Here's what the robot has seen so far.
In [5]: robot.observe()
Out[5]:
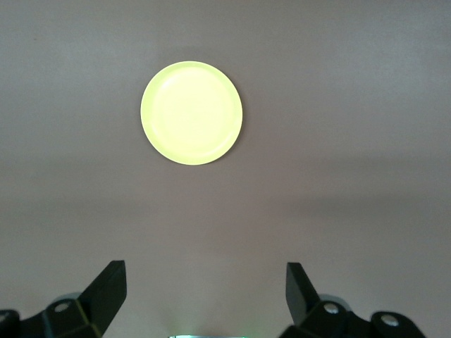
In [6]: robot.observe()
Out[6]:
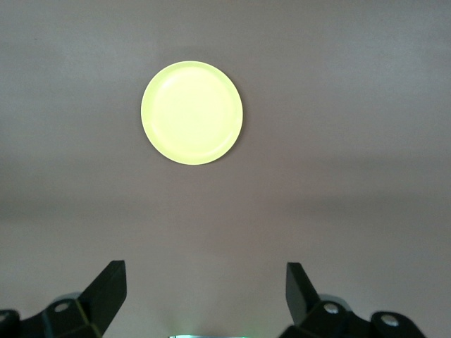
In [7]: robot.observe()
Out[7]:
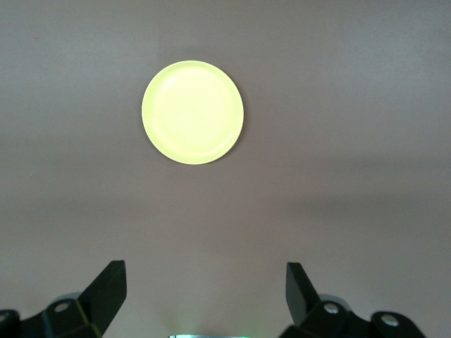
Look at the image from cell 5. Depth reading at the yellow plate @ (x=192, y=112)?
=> ~50.1 cm
